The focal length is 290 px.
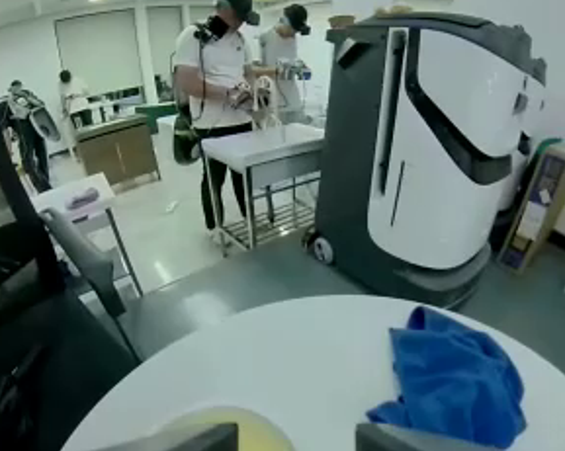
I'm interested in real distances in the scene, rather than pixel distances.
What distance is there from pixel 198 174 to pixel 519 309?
3182 mm

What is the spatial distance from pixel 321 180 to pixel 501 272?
104.7 centimetres

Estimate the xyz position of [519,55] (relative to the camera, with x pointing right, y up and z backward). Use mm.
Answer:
(694, 548, -698)

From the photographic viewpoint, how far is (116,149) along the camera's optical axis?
288.2 cm

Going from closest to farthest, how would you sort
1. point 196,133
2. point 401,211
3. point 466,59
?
1. point 466,59
2. point 401,211
3. point 196,133

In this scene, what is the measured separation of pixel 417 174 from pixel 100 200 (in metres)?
1.11

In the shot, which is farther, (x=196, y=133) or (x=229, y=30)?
(x=196, y=133)

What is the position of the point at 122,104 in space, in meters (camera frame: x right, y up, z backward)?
(-2.881, 2.268, -4.961)

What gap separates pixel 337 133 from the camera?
3.709ft

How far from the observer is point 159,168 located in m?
3.56

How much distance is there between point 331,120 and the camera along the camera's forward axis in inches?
44.99

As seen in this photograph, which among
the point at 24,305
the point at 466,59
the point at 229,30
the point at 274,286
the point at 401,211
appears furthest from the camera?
the point at 229,30

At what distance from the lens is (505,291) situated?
45.85 inches

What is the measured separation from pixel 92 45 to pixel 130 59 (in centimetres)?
68.0

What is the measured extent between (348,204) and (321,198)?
0.536 feet

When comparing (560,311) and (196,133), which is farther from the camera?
(196,133)

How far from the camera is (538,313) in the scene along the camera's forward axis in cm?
102.8

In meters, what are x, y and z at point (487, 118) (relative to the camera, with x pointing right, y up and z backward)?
(0.588, 0.335, -0.746)

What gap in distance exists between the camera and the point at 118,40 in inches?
176.47

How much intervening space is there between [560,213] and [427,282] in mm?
1378

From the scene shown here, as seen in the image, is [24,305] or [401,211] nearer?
[24,305]

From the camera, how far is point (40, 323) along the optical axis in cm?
53.6

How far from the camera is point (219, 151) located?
148.2 cm
